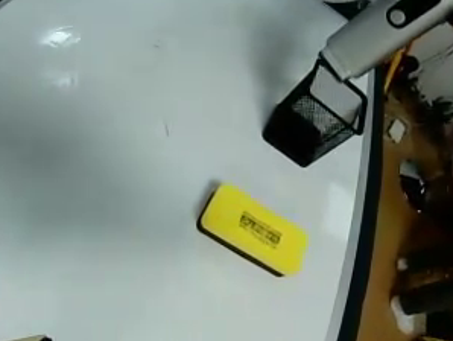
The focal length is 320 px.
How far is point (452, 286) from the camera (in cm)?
114.0
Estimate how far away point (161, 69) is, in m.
0.356
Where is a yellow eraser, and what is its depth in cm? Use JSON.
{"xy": [234, 219], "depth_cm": 30.1}
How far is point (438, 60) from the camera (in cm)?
202.8
